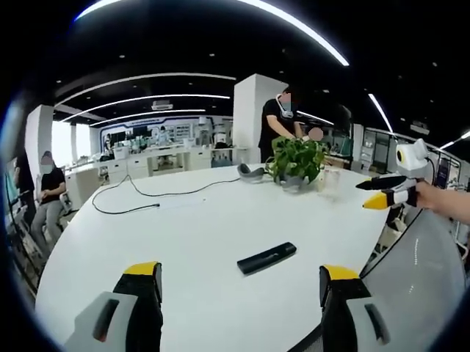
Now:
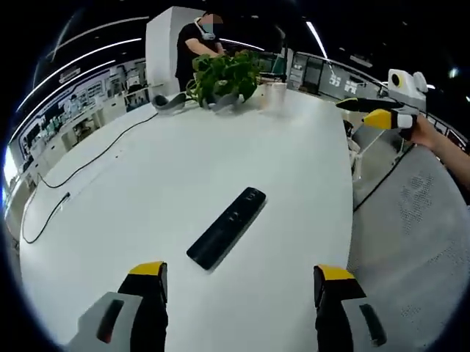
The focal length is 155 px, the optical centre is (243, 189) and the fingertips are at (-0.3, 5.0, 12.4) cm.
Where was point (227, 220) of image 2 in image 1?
[268, 255]
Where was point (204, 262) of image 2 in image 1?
[244, 270]
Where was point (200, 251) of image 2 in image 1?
[245, 264]
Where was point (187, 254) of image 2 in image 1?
[237, 263]
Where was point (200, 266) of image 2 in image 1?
[241, 272]
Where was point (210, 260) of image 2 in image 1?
[248, 270]
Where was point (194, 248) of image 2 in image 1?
[242, 261]
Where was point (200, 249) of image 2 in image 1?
[245, 263]
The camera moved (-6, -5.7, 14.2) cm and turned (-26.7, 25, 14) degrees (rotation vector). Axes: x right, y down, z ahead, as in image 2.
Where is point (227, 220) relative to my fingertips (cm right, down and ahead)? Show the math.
Match in image 1: (268, 255)
Lens distortion: too large to triangulate
Depth: about 21.7 cm
Right of the camera = (x - centre x) * depth / focal length = (227 - 243) * 21.7 / 155 = -2.2 cm
Down from the camera = (y - centre y) * depth / focal length = (220 - 189) * 21.7 / 155 = 4.3 cm
Offset = (right, down, depth) - fingertips = (-2.2, 4.3, 21.7) - (-0.3, 5.0, 12.4) = (-1.9, -0.7, 9.3) cm
Between the fingers? no
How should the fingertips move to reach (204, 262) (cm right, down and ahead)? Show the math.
Match in image 1: (244, 270)
Lens distortion: small
Corrected for the turn = (244, 270) rotated by (26.7, -25, -14) degrees = (187, 199)
Shift in y = 199 - 262 = -63 px
Pixels from centre = 199 - 189 = 10 px
Depth = (focal length * move down - pixels from centre * move ahead) / shift = (155 * (-5.7) - 10 * 14.2) / (-63) = (-883.5 - 142) / (-63) = -1025.5 / (-63) = 16.3 cm
Right of the camera: about -4.5 cm
Down from the camera: about 8.6 cm
Offset = (right, down, depth) - fingertips = (-4.5, 8.6, 16.3) - (-0.3, 5.0, 12.4) = (-4.2, 3.6, 3.9) cm
Between the fingers? no
